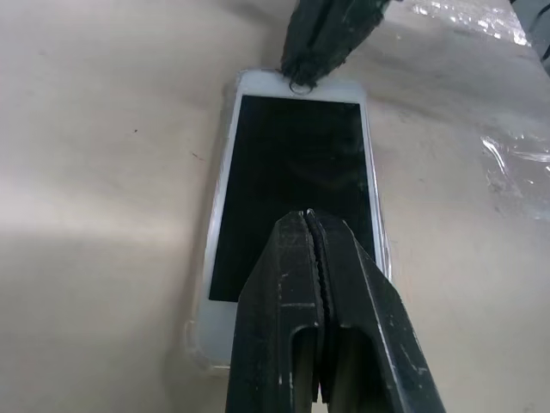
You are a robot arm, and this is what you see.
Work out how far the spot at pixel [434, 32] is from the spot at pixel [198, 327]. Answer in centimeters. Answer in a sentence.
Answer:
In the real scene, the spot at pixel [434, 32] and the spot at pixel [198, 327] are separated by 22.1 cm, point to point.
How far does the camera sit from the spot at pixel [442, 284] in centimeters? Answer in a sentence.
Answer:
Looking through the camera, the spot at pixel [442, 284] is about 11.9 cm away.
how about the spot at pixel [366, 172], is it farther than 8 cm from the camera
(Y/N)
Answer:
Y
